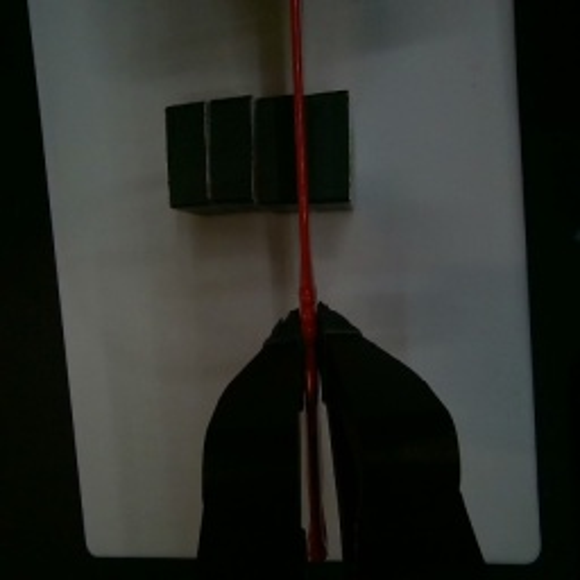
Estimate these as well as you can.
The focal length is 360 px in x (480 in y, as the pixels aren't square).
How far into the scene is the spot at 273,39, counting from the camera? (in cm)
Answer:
approximately 19 centimetres
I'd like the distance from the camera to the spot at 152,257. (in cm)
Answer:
approximately 21 centimetres
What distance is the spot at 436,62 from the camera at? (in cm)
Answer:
approximately 18 centimetres
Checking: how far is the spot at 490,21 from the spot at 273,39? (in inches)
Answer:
approximately 4 inches
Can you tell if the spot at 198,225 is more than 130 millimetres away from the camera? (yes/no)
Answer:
yes
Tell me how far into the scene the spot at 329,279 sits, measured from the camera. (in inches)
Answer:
approximately 8 inches
